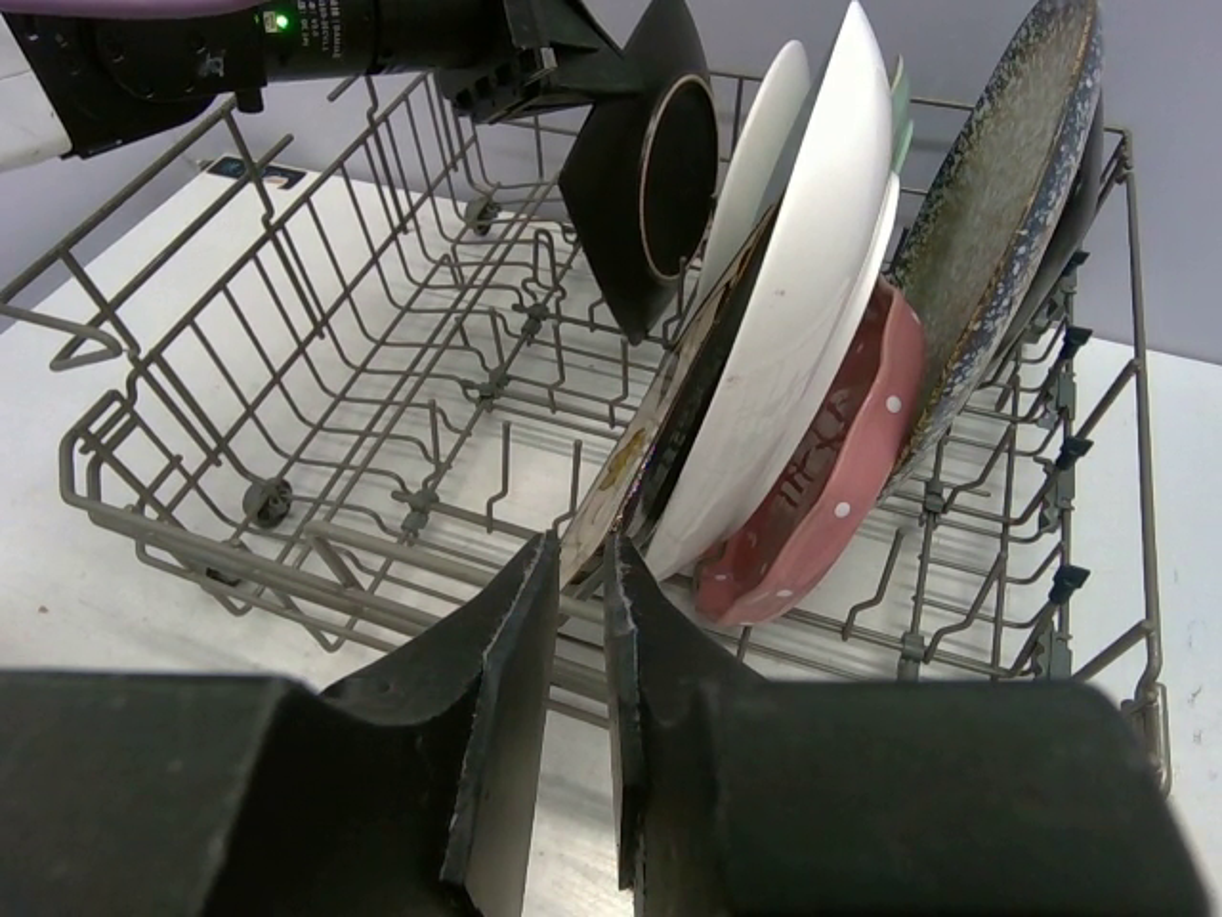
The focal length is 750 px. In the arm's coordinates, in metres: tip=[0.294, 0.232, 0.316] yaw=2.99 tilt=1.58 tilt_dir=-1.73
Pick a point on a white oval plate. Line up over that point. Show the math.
White oval plate: pixel (774, 113)
Where the gripper would land: (634, 872)
Gap right in the picture ≈ 0.089 m
Gap up in the picture ≈ 0.328 m
Picture right, in the arm's axes = (cos(yaw), sin(yaw)) = (cos(2.99), sin(2.99)) = (-0.989, 0.151)
Picture up, in the arm's axes = (-sin(yaw), cos(yaw)) = (-0.151, -0.989)
Move = gap right · picture right + gap up · picture up = 0.089 · (-0.989, 0.151) + 0.328 · (-0.151, -0.989) = (-0.138, -0.311) m
Goal = tip + move = (0.294, 0.232) + (-0.138, -0.311) = (0.156, -0.079) m
Distance to move = √((-0.138)² + (-0.311)²) = 0.340 m
Lined up already (within 0.02 m)? 0.340 ≥ 0.02, so no
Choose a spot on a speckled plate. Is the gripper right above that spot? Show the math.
Speckled plate: pixel (969, 258)
Where the gripper would land: (634, 872)
Gap right in the picture ≈ 0.180 m
Gap up in the picture ≈ 0.240 m
Picture right, in the arm's axes = (cos(yaw), sin(yaw)) = (cos(2.99), sin(2.99)) = (-0.989, 0.151)
Picture up, in the arm's axes = (-sin(yaw), cos(yaw)) = (-0.151, -0.989)
Move = gap right · picture right + gap up · picture up = 0.180 · (-0.989, 0.151) + 0.240 · (-0.151, -0.989) = (-0.214, -0.210) m
Goal = tip + move = (0.294, 0.232) + (-0.214, -0.210) = (0.080, 0.022) m
Distance to move = √((-0.214)² + (-0.210)²) = 0.300 m
Lined up (within 0.02 m)? 0.300 ≥ 0.02, so no
